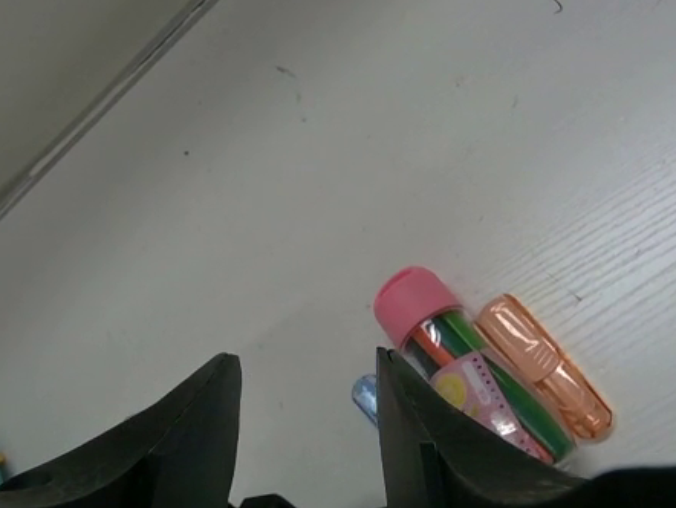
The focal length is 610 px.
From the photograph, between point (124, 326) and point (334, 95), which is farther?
point (124, 326)

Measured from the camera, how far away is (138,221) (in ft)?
1.685

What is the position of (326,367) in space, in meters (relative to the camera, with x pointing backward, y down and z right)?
(-0.379, 0.072, -0.007)

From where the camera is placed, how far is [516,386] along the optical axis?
29.3 cm

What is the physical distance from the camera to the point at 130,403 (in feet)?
1.510

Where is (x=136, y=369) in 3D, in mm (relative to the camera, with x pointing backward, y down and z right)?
(-467, 91, -158)

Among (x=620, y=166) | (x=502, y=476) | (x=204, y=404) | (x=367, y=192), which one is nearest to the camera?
(x=502, y=476)

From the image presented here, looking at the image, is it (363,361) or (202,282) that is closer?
(363,361)

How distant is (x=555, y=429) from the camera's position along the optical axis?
0.280 m

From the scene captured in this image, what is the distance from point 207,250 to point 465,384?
0.792ft

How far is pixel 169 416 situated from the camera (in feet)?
0.326

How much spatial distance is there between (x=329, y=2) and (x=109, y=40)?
0.237 metres

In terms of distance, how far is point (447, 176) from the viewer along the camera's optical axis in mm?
372

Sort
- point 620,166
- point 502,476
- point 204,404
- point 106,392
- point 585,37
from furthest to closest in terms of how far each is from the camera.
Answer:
point 106,392 → point 585,37 → point 620,166 → point 204,404 → point 502,476

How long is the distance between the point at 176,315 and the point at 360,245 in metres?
0.163

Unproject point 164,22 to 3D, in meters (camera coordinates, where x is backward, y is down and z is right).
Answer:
(-0.584, -0.221, -0.166)

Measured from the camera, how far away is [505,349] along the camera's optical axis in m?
0.314

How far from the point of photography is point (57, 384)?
1.683ft

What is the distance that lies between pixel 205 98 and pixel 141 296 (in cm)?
17.2

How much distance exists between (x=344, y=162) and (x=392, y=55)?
0.080 metres

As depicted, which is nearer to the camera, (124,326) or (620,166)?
(620,166)

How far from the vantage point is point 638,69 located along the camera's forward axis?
33.0cm

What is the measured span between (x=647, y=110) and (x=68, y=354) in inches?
18.55
